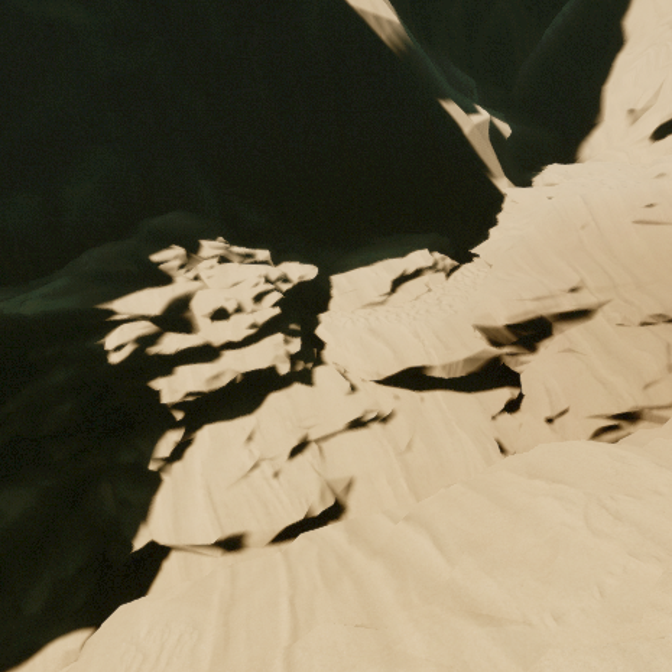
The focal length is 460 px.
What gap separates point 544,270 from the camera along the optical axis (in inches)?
552

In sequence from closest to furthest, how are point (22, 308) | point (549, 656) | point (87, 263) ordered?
point (549, 656) → point (22, 308) → point (87, 263)

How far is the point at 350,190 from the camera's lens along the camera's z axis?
1951 centimetres

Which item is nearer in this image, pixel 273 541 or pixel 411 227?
pixel 273 541

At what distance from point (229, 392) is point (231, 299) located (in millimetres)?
2847

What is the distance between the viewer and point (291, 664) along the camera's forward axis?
185 inches

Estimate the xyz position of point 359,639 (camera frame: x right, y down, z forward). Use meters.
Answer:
(0.26, 3.36, 4.78)

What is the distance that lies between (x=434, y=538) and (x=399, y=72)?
18.2m

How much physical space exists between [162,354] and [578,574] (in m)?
10.9

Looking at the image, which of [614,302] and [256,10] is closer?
[614,302]

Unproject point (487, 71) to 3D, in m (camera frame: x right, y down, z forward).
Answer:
(8.25, -14.00, 25.84)

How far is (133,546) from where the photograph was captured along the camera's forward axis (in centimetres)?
1042

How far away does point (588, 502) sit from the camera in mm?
5518

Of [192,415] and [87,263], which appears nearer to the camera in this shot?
[192,415]

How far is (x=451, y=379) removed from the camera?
45.5ft

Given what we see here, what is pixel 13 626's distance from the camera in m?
9.90

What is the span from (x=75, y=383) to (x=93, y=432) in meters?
1.39

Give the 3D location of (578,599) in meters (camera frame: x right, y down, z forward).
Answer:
(2.47, 2.68, 4.29)

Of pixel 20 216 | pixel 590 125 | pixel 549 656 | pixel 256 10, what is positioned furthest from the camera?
pixel 590 125

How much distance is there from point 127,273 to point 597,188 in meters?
16.1

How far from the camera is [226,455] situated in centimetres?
1161

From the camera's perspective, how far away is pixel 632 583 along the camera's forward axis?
426cm

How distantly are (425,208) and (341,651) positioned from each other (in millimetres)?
17639
